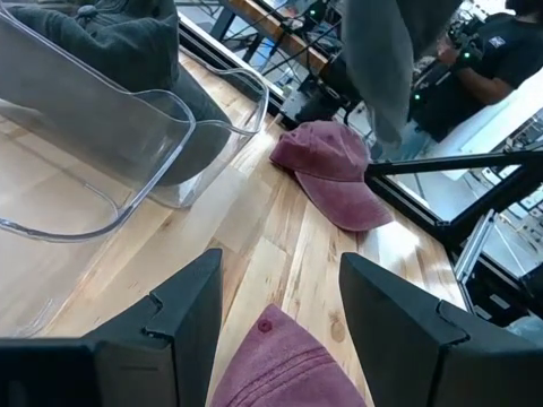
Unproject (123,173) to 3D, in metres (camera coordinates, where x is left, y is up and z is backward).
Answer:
(0.133, 0.027, -0.325)

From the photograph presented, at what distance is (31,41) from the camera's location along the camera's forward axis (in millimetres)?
261

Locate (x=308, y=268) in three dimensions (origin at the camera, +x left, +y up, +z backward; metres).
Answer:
(-0.040, -0.072, -0.405)

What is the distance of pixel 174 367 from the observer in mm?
61

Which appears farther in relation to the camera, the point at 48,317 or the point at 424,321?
the point at 48,317

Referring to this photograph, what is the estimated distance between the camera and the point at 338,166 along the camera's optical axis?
530mm

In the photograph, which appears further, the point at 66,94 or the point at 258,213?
the point at 258,213

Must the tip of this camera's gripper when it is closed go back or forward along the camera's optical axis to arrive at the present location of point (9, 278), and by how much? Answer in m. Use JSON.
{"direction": "forward", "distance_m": 0.102}

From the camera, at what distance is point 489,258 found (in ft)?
2.621

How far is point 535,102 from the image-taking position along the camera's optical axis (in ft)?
11.314

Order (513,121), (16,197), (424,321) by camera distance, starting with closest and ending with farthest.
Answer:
1. (424,321)
2. (16,197)
3. (513,121)

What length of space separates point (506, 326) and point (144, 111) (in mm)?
868

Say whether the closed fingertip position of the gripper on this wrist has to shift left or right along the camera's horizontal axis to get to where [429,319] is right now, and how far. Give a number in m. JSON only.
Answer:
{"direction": "right", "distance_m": 0.023}

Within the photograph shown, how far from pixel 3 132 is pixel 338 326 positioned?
13.56 inches

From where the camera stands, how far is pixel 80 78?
26.9 cm

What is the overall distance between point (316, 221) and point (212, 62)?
0.385m

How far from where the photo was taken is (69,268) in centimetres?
23.9

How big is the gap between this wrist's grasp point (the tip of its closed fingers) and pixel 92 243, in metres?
0.207

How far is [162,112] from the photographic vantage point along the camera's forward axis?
280mm

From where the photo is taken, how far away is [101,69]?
278 mm

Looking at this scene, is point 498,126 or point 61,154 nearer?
point 61,154

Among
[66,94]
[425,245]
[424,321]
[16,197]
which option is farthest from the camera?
[425,245]

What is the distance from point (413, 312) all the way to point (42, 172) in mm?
299

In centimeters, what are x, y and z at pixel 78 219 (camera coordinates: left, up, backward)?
(14.6, -1.2, -27.0)

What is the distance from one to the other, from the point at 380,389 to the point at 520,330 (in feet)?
2.938

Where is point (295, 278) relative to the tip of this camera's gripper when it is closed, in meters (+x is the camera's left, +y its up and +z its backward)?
(-0.019, -0.057, -0.269)

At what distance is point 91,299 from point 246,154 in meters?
0.320
